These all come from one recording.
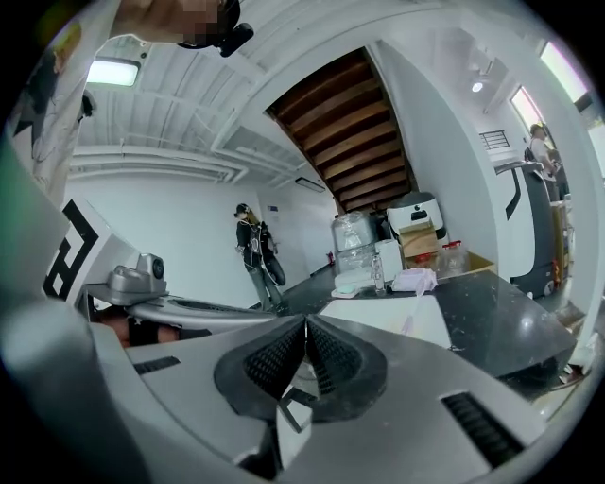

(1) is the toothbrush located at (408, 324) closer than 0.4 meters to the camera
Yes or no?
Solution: yes
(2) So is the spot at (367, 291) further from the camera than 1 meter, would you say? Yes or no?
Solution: no
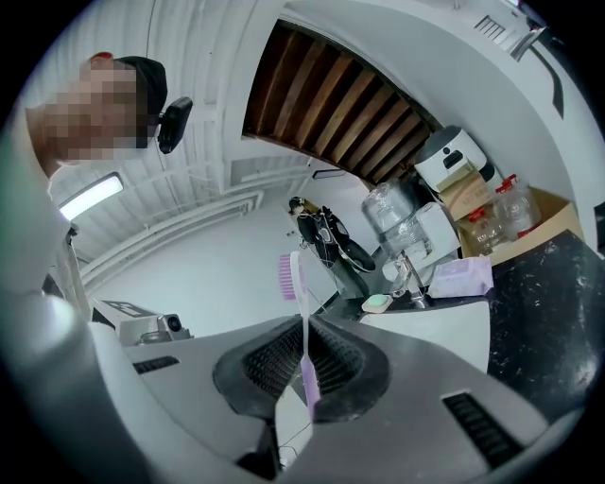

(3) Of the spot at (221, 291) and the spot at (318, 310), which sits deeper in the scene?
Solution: the spot at (318, 310)
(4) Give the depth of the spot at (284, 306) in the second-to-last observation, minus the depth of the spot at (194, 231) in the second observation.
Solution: -1.37 meters
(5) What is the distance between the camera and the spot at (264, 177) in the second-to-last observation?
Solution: 2.87 meters
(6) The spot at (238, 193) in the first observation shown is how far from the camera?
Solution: 2.43 meters
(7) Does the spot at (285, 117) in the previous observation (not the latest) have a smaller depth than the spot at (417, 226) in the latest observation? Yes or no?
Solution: no
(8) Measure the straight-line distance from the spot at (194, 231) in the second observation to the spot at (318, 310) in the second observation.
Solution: 2.58 meters
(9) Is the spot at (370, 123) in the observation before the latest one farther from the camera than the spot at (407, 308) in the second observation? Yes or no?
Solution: yes
